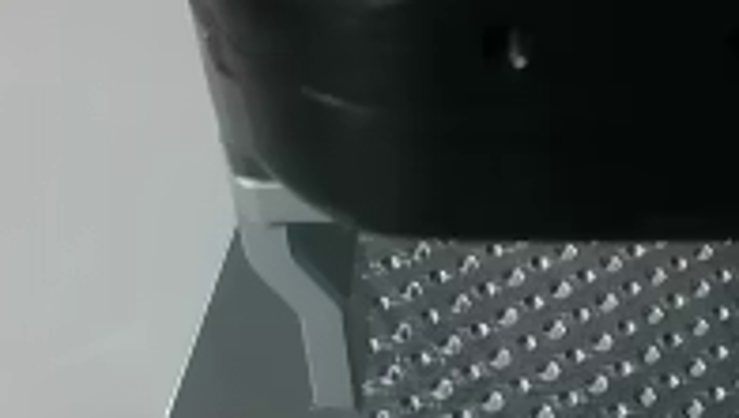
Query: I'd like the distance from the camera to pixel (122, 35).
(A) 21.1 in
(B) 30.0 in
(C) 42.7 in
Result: A
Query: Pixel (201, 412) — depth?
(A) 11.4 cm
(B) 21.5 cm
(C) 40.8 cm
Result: C
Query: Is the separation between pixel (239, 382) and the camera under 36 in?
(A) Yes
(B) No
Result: A
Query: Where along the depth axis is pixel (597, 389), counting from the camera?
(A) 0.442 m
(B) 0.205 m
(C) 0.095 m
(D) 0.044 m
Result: A
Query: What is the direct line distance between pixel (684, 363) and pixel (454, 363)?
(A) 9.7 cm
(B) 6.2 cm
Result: A
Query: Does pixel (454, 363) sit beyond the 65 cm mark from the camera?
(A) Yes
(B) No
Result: B
